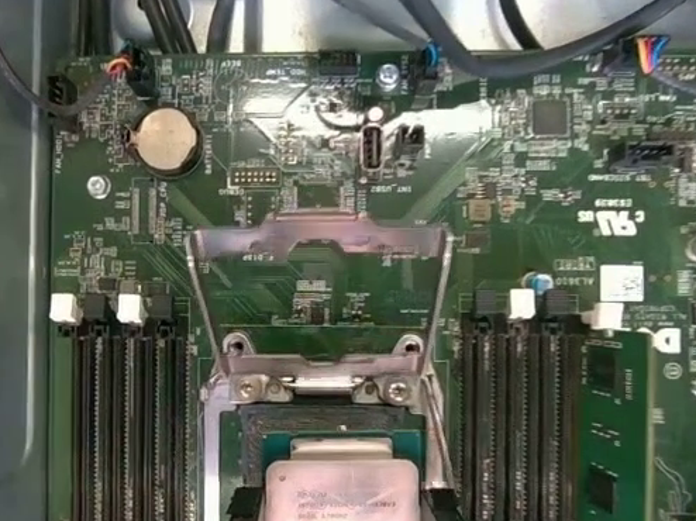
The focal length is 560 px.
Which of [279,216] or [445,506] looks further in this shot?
[279,216]

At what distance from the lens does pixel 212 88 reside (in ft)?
0.603

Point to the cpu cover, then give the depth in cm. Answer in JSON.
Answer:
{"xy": [283, 247], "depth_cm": 18.0}

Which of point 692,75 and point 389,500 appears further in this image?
point 692,75

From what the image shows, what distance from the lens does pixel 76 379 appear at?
0.172 meters

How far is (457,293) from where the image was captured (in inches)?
7.11

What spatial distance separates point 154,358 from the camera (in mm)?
173

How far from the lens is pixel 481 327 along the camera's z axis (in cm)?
17.5

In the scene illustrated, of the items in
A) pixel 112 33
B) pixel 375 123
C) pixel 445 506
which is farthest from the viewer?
pixel 112 33

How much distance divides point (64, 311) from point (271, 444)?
0.073 metres

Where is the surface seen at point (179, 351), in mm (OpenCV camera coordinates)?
(-54, 29, 173)

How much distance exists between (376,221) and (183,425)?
90 mm

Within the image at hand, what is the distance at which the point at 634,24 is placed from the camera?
179 mm

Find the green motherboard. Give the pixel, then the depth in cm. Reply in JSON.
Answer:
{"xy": [536, 164], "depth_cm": 18.5}

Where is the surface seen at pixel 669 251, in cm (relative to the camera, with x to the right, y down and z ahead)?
(10.1, -0.3, 18.4)

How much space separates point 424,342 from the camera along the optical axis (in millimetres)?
178

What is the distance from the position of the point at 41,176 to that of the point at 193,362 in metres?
0.078

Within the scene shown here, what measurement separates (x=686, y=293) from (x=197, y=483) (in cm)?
16.6

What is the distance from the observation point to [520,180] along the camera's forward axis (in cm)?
18.4
